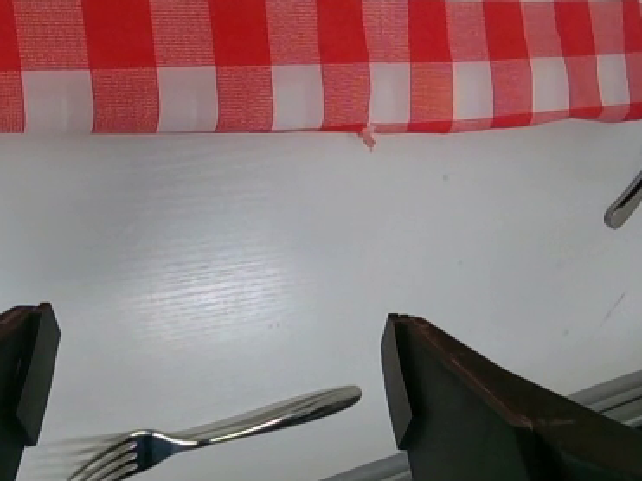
1. After rotating this photo by 360 degrees, is the silver utensil handle located at 314,407 to the left or right of the fork located at 132,452?
right
2. If a finger tracing straight across the picture must touch the silver utensil handle located at 314,407 before the fork located at 132,452, does it start from the left or right?
right
